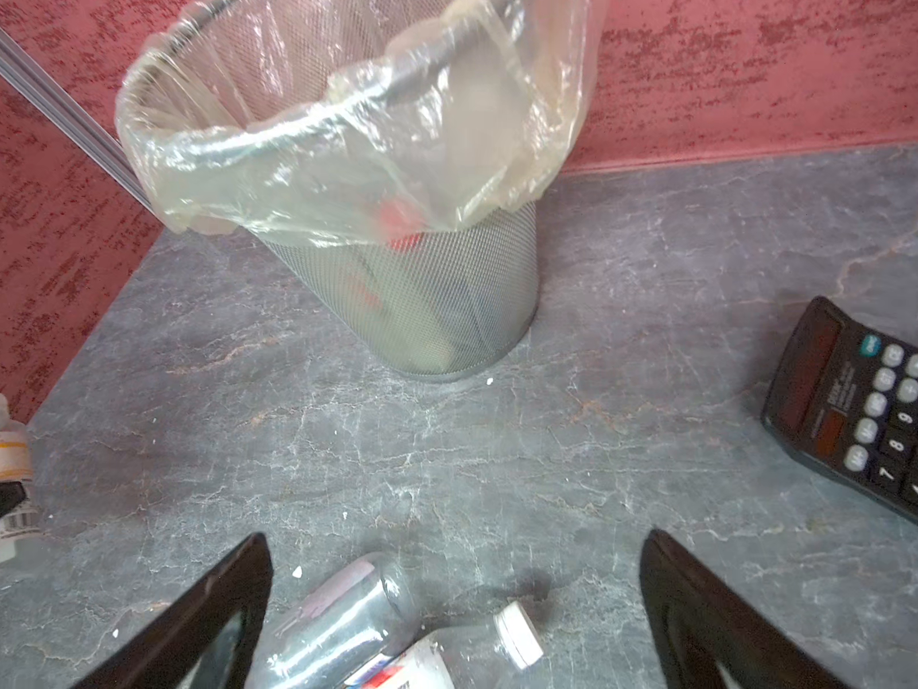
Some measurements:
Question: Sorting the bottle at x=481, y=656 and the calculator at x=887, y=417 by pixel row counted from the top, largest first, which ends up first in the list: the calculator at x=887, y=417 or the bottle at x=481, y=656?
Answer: the bottle

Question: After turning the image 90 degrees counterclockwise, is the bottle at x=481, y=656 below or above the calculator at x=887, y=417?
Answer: below

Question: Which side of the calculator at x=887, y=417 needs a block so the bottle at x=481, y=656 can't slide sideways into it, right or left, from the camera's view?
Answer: left

